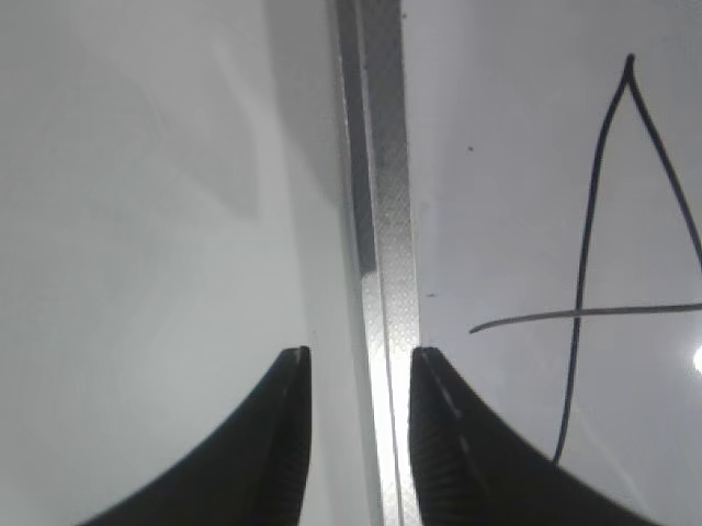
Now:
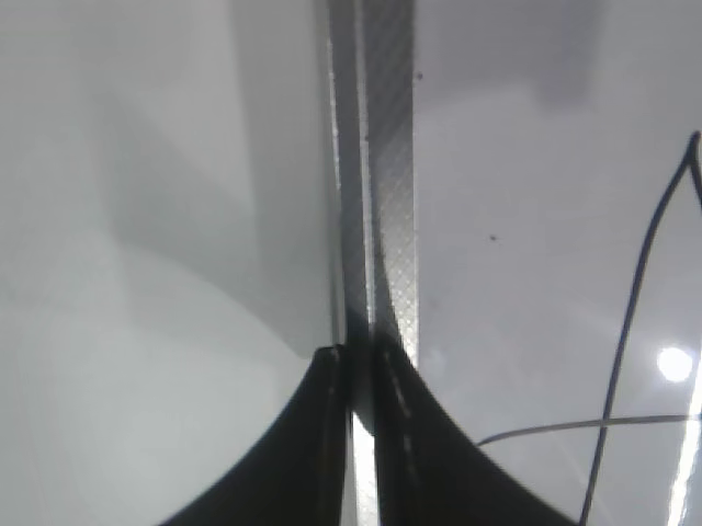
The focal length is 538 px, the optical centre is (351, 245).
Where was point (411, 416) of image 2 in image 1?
on the gripper
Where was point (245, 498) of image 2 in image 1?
on the gripper
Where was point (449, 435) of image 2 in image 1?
on the gripper
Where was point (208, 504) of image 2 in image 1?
on the gripper
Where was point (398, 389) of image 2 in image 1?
on the gripper
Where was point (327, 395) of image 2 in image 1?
on the gripper
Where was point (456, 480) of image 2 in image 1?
on the gripper
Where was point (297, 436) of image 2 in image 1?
on the gripper
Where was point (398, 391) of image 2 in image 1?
on the gripper
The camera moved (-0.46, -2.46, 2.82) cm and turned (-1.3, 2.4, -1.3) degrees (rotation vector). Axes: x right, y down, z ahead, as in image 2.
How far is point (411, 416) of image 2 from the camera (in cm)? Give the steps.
Match in image 1: it moves with the camera, so can't triangulate
Depth ≈ 8.6 cm
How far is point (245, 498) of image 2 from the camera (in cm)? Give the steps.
Match in image 1: it moves with the camera, so can't triangulate
Depth ≈ 6.6 cm
